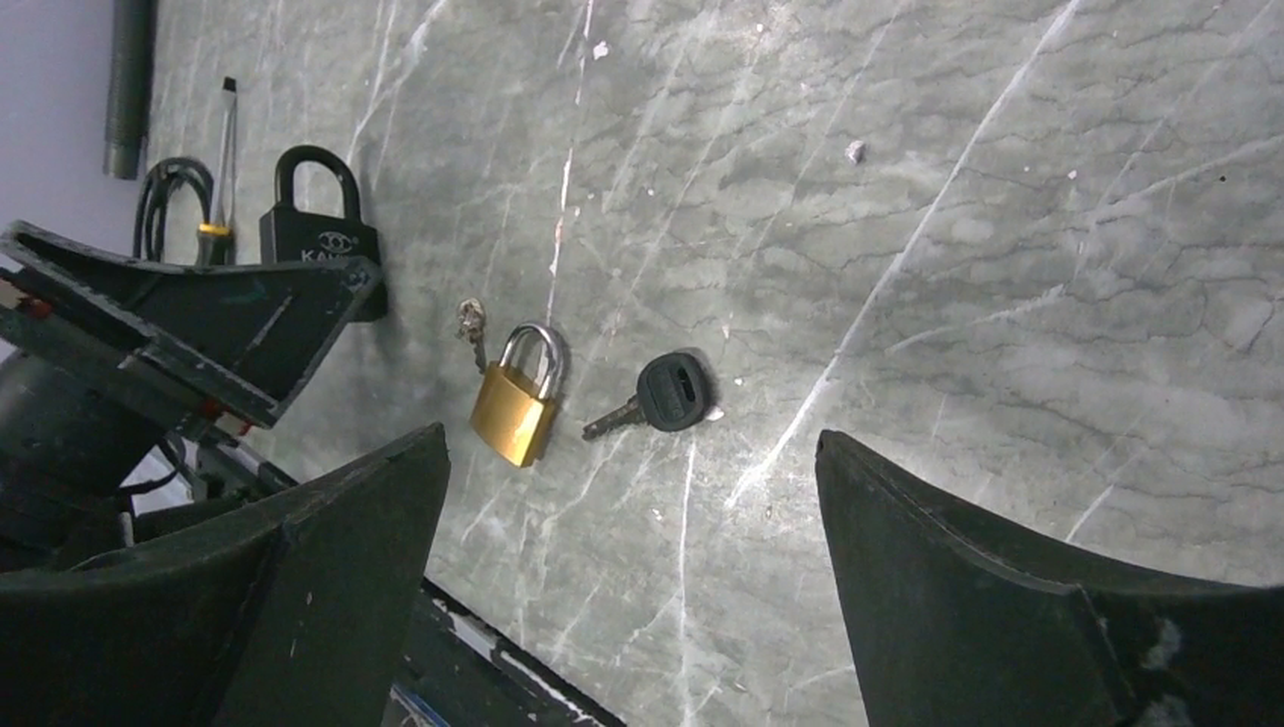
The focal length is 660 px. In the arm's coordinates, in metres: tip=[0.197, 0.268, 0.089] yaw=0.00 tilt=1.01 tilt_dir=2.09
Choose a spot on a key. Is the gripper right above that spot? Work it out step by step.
Key: pixel (671, 402)
Where the gripper would land: (789, 410)
Gap right in the image: about -0.043 m
Gap up in the image: about 0.000 m
Image right, in the arm's axes = (cos(yaw), sin(yaw)) = (cos(0.00), sin(0.00)) = (1.000, 0.000)
Image up, in the arm's axes = (-sin(yaw), cos(yaw)) = (0.000, 1.000)
Move = gap right * image right + gap up * image up = -0.043 * (1.000, 0.000) + 0.000 * (0.000, 1.000) = (-0.043, 0.000) m
Goal = tip + move = (0.197, 0.268) + (-0.043, 0.000) = (0.154, 0.268) m
Length of the move = sqrt((-0.043)^2 + 0.000^2) = 0.043 m
Lined up (within 0.02 m)? 0.043 >= 0.02, so no
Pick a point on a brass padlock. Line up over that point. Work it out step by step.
Brass padlock: pixel (515, 405)
Where the gripper would land: (789, 410)
Gap right in the image: about -0.117 m
Gap up in the image: about -0.005 m
Image right, in the arm's axes = (cos(yaw), sin(yaw)) = (cos(0.00), sin(0.00)) = (1.000, 0.000)
Image up, in the arm's axes = (-sin(yaw), cos(yaw)) = (0.000, 1.000)
Move = gap right * image right + gap up * image up = -0.117 * (1.000, 0.000) + (-0.005) * (0.000, 1.000) = (-0.117, -0.005) m
Goal = tip + move = (0.197, 0.268) + (-0.117, -0.005) = (0.080, 0.263) m
Length of the move = sqrt((-0.117)^2 + (-0.005)^2) = 0.117 m
Lined up to begin with (within 0.02 m)? 0.117 >= 0.02, so no
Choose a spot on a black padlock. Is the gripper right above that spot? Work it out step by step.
Black padlock: pixel (300, 235)
Where the gripper would land: (789, 410)
Gap right in the image: about -0.229 m
Gap up in the image: about 0.071 m
Image right, in the arm's axes = (cos(yaw), sin(yaw)) = (cos(0.00), sin(0.00)) = (1.000, 0.000)
Image up, in the arm's axes = (-sin(yaw), cos(yaw)) = (0.000, 1.000)
Move = gap right * image right + gap up * image up = -0.229 * (1.000, 0.000) + 0.071 * (0.000, 1.000) = (-0.229, 0.071) m
Goal = tip + move = (0.197, 0.268) + (-0.229, 0.071) = (-0.032, 0.339) m
Length of the move = sqrt((-0.229)^2 + 0.071^2) = 0.240 m
Lined up (within 0.02 m)? 0.240 >= 0.02, so no
